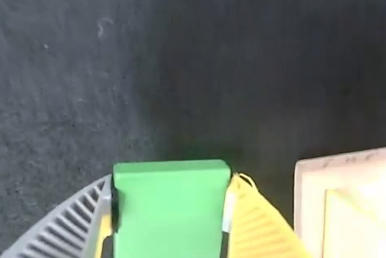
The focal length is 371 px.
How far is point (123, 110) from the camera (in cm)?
13.6
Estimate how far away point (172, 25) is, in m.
0.122
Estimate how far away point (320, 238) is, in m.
0.159
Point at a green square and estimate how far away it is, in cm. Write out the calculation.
Position in the image: (170, 215)
Endpoints: (118, 215), (223, 214)
Apparent size = √((223 - 118)² + (215 - 214)²) = 105 px
Actual size ≈ 3.6 cm
Depth = focal length × actual size / apparent size = 371 × 3.6 / 105 = 12.7 cm
